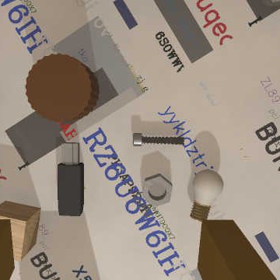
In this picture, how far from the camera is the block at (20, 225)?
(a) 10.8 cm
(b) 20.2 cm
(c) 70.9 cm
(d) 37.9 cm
(b) 20.2 cm
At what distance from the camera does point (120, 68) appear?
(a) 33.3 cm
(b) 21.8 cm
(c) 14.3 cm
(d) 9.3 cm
(b) 21.8 cm
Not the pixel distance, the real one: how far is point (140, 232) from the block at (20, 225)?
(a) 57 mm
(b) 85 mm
(b) 85 mm
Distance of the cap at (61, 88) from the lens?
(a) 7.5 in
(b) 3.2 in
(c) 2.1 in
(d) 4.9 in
(a) 7.5 in
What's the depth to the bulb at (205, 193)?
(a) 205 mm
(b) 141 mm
(a) 205 mm
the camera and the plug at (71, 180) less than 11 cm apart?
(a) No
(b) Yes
(a) No
